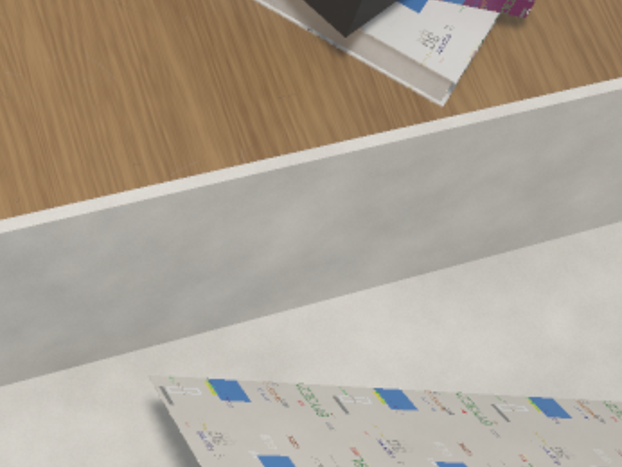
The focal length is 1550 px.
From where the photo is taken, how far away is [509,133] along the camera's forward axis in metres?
0.582

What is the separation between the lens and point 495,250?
2.222 ft

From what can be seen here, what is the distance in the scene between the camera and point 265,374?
62.0 cm

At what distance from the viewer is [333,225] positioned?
1.925 ft

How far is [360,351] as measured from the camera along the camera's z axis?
63.8 cm

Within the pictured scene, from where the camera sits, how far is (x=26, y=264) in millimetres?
512

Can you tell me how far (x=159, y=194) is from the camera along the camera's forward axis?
511 millimetres

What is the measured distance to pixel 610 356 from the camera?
66.9 centimetres
